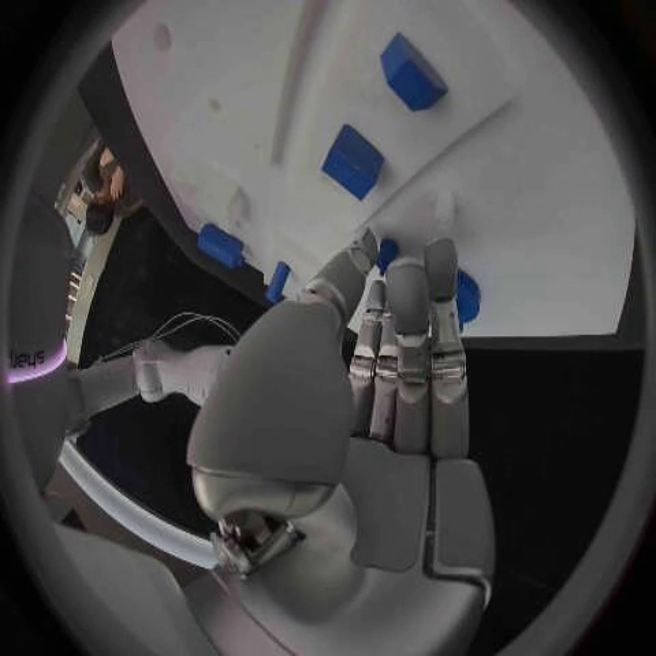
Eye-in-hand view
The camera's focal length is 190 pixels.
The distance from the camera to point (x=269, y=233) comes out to 0.177 m.
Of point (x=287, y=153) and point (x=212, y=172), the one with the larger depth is point (x=212, y=172).
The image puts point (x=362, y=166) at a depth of 0.062 m.
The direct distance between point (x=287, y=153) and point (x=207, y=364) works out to 0.336 m.
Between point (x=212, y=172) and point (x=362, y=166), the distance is 0.144 m.
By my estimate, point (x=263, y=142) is 0.082 m from the camera.
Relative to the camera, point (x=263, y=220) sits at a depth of 0.164 m.
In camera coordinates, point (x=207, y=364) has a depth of 0.310 m.
